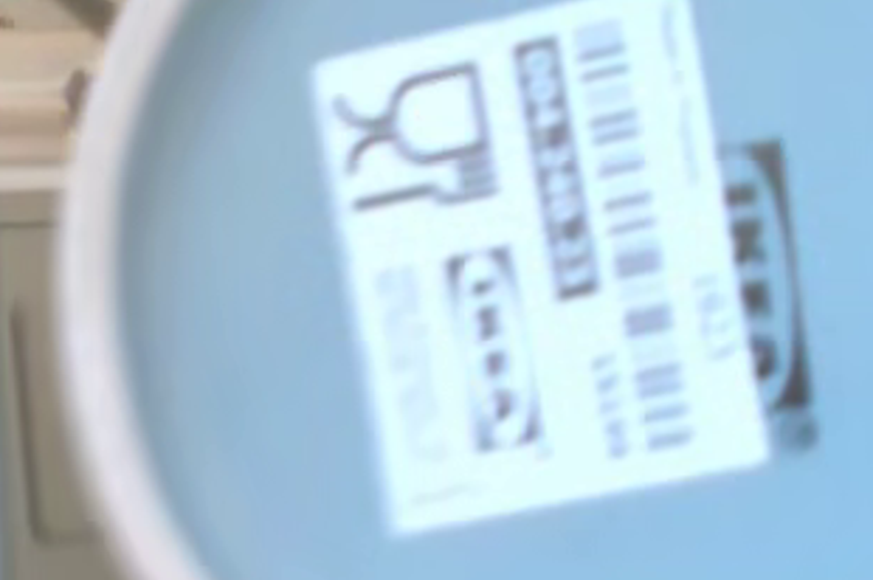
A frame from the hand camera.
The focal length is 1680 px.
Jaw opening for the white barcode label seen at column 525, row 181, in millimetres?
~26 mm
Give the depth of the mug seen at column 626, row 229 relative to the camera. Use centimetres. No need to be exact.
~12 cm
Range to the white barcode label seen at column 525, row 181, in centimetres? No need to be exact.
~12 cm
